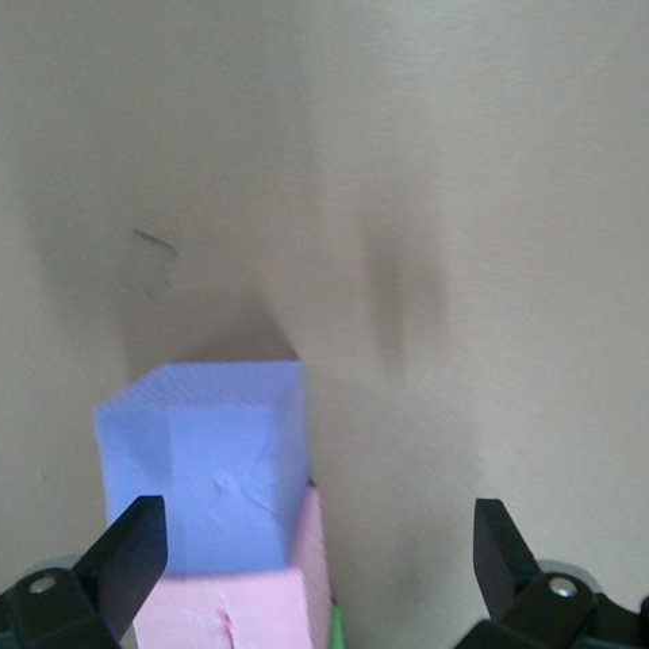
sideways and vertical correction to aim the gripper at the pink block near (260, 609) in meters? left by 0.022 and down by 0.035
In the end effector's frame, what is the left/right and up/down move toward the blue block near (208, 436) in meters? left by 0.036 and up by 0.028
I'd like the distance from the camera to the blue block near (208, 436). [meters] 0.168
How much further along its pointing direction must the tool tip go to reach the level of the pink block near (260, 609) in meters? 0.011
